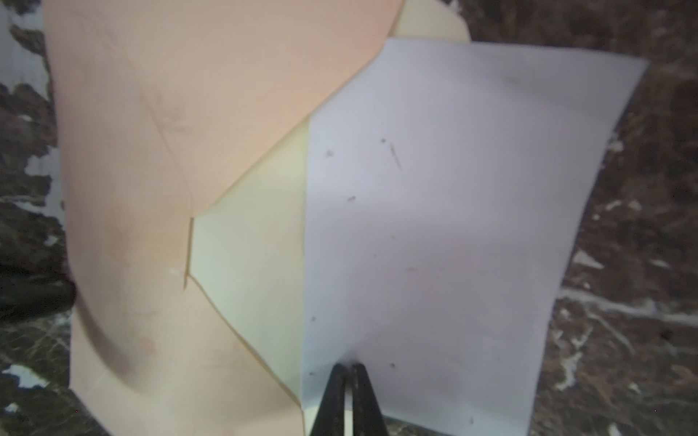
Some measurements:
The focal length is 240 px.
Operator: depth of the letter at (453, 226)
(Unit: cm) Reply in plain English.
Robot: Somewhere near 8.0 centimetres.
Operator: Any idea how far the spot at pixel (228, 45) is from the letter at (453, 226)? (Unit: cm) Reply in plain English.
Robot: ~8.5 centimetres
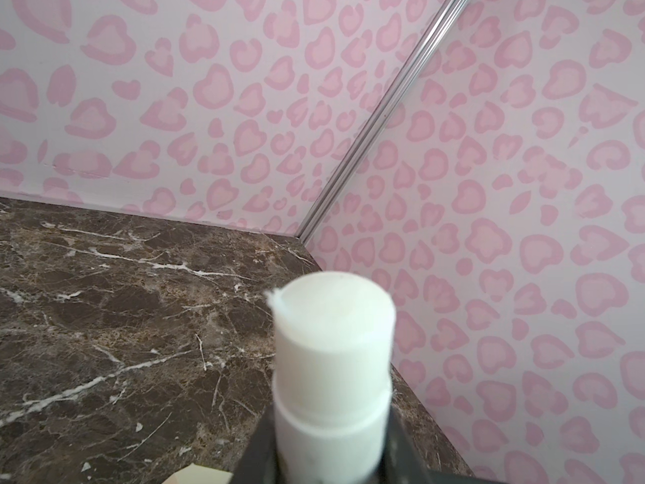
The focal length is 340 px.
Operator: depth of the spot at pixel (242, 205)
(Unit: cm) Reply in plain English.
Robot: Somewhere near 77.5 centimetres.
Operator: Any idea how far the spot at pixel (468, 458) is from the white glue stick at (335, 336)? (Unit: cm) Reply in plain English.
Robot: ~79.3 centimetres
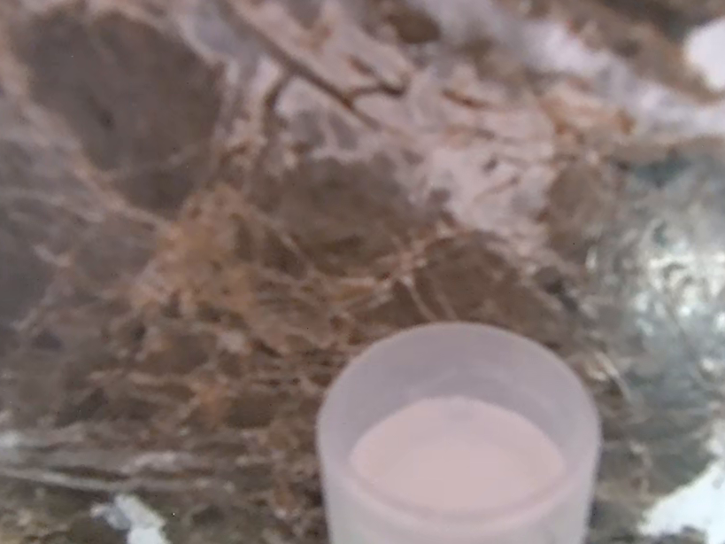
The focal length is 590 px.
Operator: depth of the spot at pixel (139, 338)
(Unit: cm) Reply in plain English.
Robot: Somewhere near 7.0 centimetres.
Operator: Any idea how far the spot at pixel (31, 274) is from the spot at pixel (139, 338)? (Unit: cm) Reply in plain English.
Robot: ~1.2 centimetres
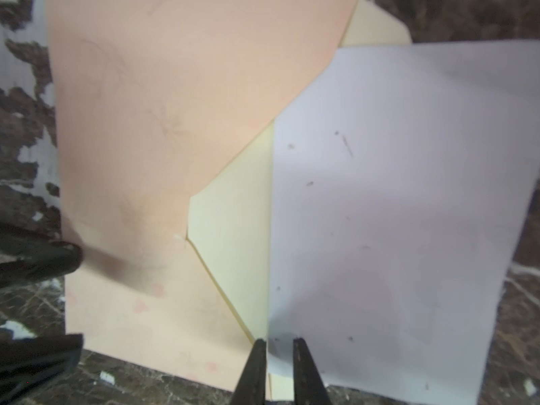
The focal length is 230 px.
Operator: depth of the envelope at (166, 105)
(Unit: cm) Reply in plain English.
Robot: Somewhere near 8.8 centimetres.
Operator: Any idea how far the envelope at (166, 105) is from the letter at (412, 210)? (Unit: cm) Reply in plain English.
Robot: ~9.9 centimetres
